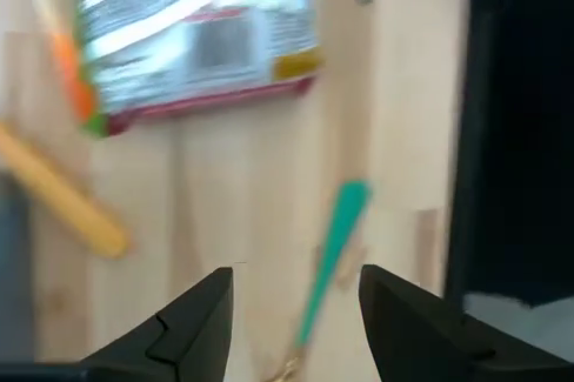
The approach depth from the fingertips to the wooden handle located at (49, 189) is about 10.1 cm.
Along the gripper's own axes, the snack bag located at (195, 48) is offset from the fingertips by 4.1 cm left, 6.8 cm up and 9.0 cm forward.
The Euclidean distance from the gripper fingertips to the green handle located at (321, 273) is 14.3 cm.
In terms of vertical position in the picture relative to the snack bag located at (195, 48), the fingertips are further down.
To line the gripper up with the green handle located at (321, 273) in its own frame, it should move 2.7 cm right and 6.5 cm down.
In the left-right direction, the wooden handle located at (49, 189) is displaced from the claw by 12.7 cm left.
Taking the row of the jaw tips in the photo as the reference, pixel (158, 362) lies below it.
